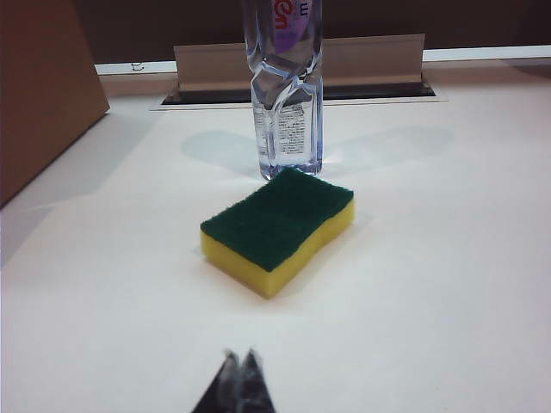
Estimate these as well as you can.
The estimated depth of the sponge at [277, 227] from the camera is 28.2 centimetres.
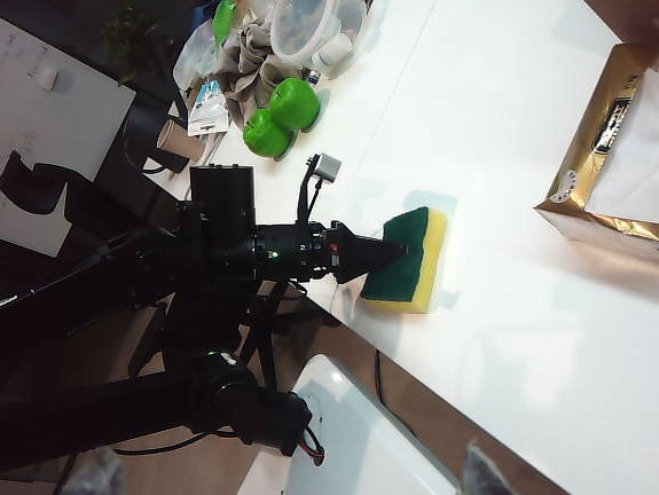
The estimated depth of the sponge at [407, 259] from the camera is 52.1 centimetres.
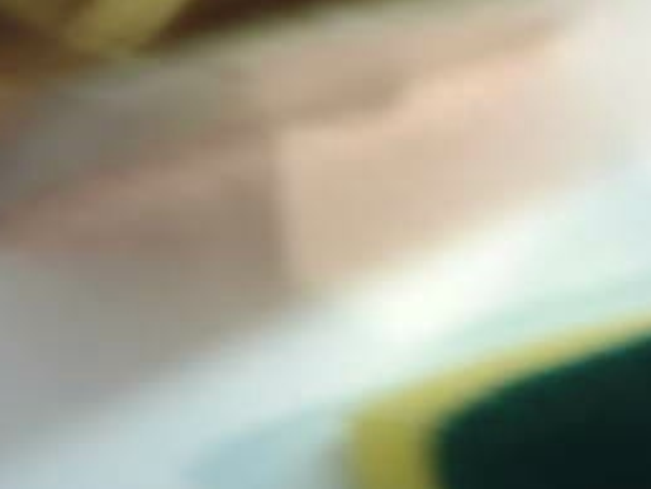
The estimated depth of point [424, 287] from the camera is 16.6 centimetres.
